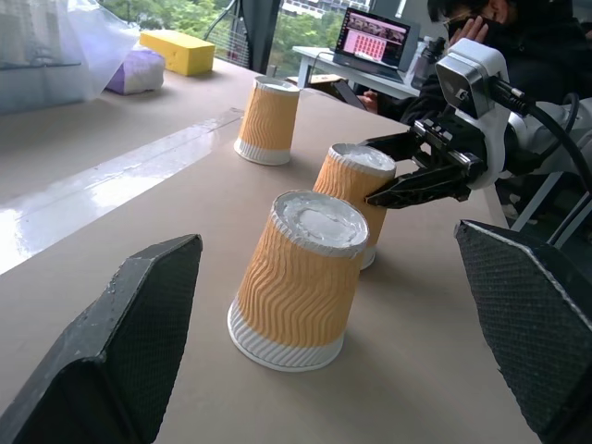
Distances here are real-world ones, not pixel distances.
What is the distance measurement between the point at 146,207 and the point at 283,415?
0.638 ft

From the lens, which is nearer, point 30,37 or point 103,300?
point 103,300

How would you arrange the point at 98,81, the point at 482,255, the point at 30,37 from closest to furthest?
the point at 482,255 < the point at 30,37 < the point at 98,81

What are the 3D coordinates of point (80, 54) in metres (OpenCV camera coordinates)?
(-0.248, -0.195, 0.413)

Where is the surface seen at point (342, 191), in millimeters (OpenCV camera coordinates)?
(34, -24, 270)

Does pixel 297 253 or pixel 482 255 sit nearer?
pixel 482 255

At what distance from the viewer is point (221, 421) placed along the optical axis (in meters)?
0.170

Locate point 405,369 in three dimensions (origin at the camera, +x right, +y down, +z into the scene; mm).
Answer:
(67, 89, 224)

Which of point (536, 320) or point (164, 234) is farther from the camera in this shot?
point (164, 234)

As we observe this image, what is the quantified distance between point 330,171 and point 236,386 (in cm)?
15.9

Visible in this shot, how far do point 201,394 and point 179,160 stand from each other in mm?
262

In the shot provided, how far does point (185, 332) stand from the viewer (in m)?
0.088

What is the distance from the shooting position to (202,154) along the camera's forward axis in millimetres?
402

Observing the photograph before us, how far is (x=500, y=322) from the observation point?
0.081 metres

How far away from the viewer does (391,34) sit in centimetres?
140.0

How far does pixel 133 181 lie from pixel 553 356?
0.325 m

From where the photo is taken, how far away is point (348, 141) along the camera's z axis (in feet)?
1.845

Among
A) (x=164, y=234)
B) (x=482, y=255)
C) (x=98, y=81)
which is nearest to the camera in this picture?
(x=482, y=255)

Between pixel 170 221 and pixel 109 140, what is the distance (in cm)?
15.9

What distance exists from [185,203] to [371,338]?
18.6 centimetres

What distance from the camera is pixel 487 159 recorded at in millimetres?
293

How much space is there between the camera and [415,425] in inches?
7.61

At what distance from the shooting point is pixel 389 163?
27.2 cm
